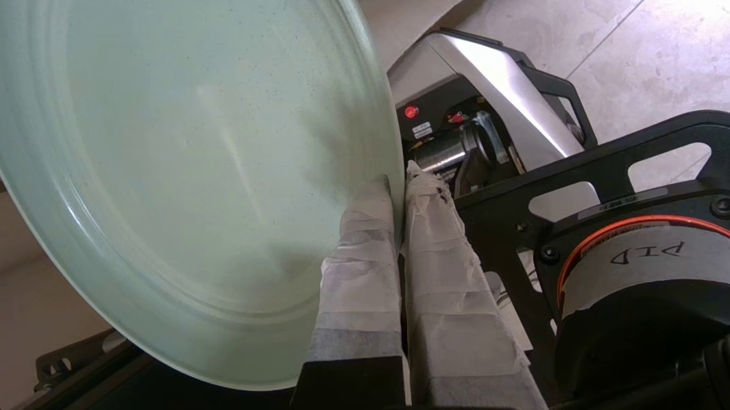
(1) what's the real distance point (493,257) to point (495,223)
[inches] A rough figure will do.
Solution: ~1in
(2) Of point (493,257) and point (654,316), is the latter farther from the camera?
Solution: no
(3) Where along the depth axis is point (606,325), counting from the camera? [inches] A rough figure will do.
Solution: ~7in
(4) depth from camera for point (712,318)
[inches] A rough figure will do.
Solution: ~6in
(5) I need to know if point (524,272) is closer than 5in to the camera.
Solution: no
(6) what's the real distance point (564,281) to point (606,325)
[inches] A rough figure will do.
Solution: ~2in
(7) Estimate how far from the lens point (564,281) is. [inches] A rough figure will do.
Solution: ~9in
